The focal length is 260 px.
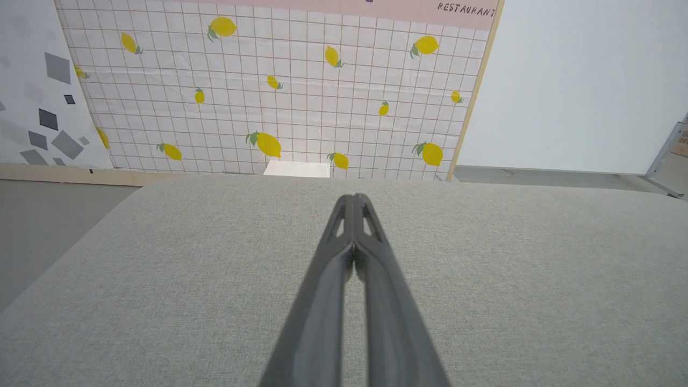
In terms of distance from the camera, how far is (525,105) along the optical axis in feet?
3.497

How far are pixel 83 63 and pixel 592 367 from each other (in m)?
1.260

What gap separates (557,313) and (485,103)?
1002mm

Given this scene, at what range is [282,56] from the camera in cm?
79.9

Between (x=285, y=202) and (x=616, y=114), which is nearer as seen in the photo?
(x=285, y=202)

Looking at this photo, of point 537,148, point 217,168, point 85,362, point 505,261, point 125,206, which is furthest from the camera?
point 537,148

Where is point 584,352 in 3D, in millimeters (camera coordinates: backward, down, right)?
(-214, 146, 210)

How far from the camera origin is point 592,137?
3.762ft

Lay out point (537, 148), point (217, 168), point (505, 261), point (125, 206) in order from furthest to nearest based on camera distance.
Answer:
point (537, 148), point (217, 168), point (125, 206), point (505, 261)

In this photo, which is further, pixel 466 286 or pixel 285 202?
pixel 285 202

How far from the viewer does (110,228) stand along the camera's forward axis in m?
0.325

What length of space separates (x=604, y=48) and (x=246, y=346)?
146.6cm

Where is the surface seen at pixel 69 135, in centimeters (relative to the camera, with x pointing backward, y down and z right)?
(-89.1, -16.9, -95.2)

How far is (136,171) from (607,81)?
74.47 inches

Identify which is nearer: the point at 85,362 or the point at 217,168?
the point at 85,362

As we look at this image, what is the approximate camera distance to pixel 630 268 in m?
0.300

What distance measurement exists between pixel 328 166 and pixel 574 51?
103.0cm

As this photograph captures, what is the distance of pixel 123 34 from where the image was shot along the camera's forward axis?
745 millimetres

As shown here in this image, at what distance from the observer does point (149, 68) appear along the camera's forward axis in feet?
2.613

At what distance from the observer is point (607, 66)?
0.989 metres

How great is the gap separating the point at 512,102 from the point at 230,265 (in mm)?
1199

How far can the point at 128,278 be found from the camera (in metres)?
0.261

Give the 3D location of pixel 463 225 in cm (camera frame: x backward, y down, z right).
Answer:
(-35.5, 5.6, 16.4)
